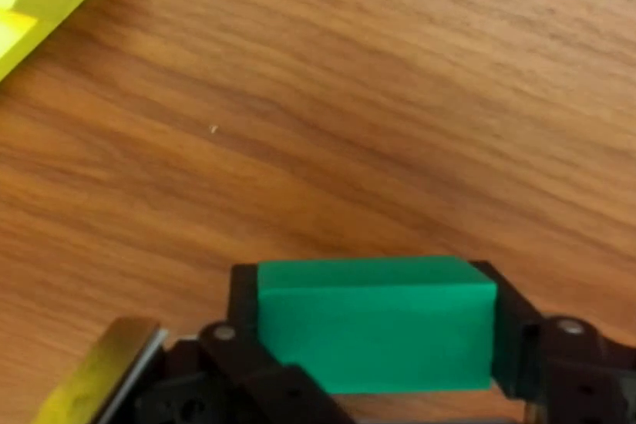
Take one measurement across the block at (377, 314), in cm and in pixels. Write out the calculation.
True size ~ 3.7 cm
Edges: (376, 258), (379, 393)
Size in pixels = sqrt((379 - 376)**2 + (393 - 258)**2) = 135 px
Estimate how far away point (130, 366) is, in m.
0.107
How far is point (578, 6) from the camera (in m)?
0.168
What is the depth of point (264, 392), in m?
0.094
